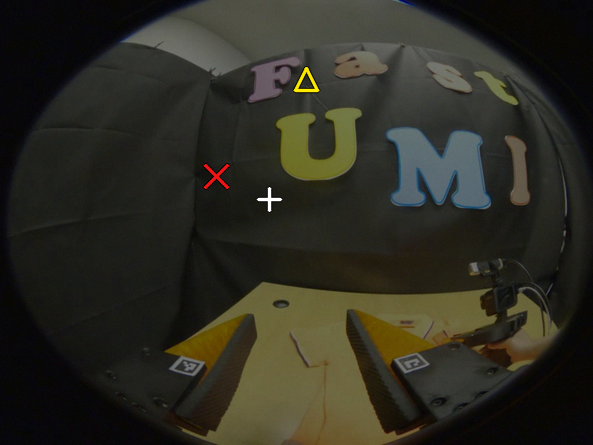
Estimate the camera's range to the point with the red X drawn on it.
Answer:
36.8 in.
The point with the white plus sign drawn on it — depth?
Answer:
Roughly 32.4 in from the viewpoint.
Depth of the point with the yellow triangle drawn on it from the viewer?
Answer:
It's 30.7 in away.
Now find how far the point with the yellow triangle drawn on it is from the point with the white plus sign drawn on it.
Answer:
Looks like 30.2 in.
